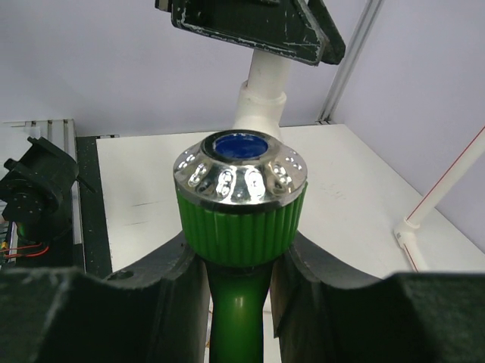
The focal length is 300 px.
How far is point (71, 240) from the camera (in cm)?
44.3
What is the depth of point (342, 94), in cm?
91.3
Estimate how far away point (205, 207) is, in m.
0.073
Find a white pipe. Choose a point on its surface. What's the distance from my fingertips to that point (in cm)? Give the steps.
Where the fingertips would meet: at (240, 220), depth ≈ 14.9 cm
White pipe: at (261, 101), depth ≈ 20.7 cm
Ahead = object depth − fingertip depth = 20.7 − 14.9 = 5.8 cm
Right of the fingertips ≈ 1.4 cm
Down from the fingertips ≈ -7.6 cm
Straight-line distance = √(ahead² + right² + down²) = √(5.8² + 1.4² + (-7.6)²) = 9.7 cm
